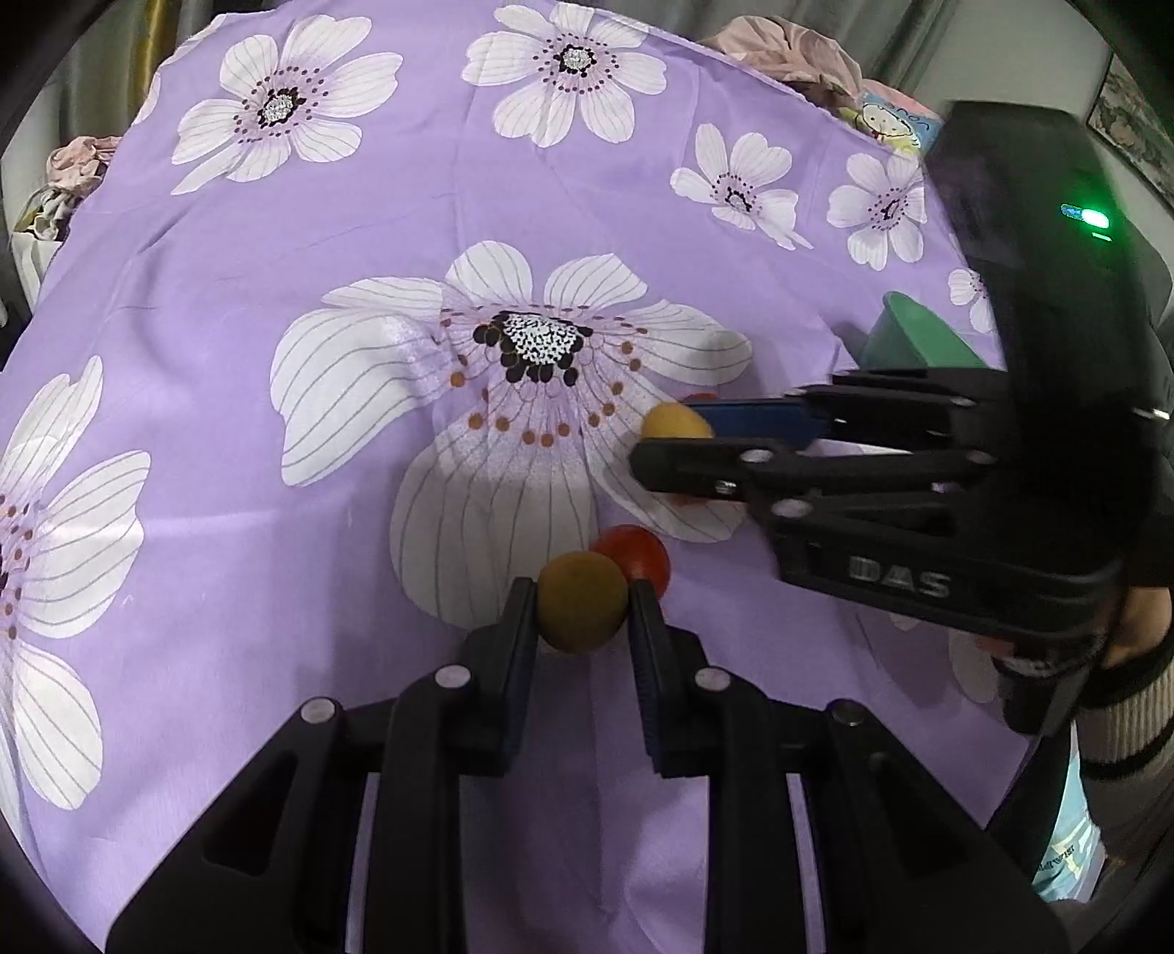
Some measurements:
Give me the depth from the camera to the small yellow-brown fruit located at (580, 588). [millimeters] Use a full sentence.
From the lens, the small yellow-brown fruit located at (580, 588) is about 109 millimeters away.
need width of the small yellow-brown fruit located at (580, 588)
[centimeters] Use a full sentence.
A grasp on the small yellow-brown fruit located at (580, 588) requires a jaw opening of about 2.3 centimeters.
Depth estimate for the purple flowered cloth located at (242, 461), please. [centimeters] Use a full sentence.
The depth of the purple flowered cloth located at (242, 461) is 13.6 centimeters.
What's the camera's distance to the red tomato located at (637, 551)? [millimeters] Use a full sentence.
The red tomato located at (637, 551) sits 144 millimeters from the camera.
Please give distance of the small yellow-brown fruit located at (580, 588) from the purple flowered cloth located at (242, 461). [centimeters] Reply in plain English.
Straight-line distance, the small yellow-brown fruit located at (580, 588) to the purple flowered cloth located at (242, 461): 13.9 centimeters.
